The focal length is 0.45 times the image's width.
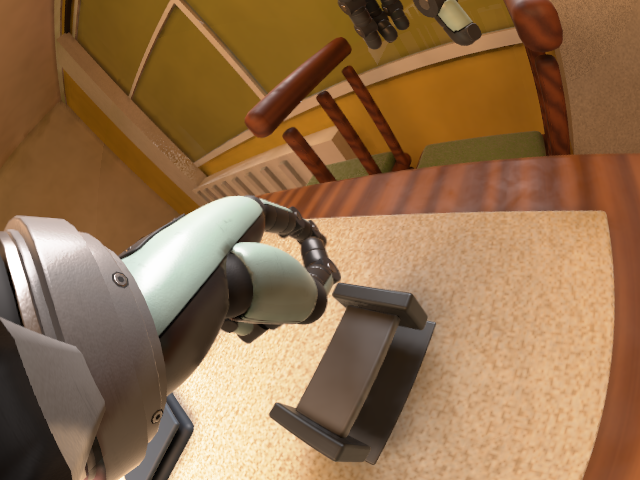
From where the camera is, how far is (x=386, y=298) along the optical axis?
7.55 inches

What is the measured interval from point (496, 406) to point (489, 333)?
0.06 meters

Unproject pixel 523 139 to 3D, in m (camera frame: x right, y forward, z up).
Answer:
(0.503, 0.548, 0.248)

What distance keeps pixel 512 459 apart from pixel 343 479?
0.13m

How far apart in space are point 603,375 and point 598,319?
0.138ft

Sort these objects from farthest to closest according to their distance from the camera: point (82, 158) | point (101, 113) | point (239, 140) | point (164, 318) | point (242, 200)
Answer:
point (82, 158) → point (101, 113) → point (239, 140) → point (242, 200) → point (164, 318)

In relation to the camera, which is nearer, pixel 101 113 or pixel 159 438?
pixel 159 438

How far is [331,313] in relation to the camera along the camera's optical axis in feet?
0.97

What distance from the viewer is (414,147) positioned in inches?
47.03

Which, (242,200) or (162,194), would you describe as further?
(162,194)

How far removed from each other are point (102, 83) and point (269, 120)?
2.31 metres

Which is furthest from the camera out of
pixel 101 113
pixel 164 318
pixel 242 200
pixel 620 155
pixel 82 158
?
pixel 82 158

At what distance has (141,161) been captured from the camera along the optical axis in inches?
116.27

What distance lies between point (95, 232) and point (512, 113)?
4.48 meters

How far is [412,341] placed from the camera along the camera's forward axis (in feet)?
0.72

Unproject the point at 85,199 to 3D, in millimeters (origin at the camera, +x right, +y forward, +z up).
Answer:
(-3241, 2974, 560)

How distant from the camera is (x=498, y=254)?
0.715 feet

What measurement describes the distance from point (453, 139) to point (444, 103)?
175 mm

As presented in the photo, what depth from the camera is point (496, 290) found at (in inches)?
7.90

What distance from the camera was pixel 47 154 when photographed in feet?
8.17

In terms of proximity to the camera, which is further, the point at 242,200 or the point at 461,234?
the point at 461,234

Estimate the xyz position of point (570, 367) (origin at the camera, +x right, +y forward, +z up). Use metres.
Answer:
(0.171, 0.126, -0.087)

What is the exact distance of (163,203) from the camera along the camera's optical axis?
150.85 inches
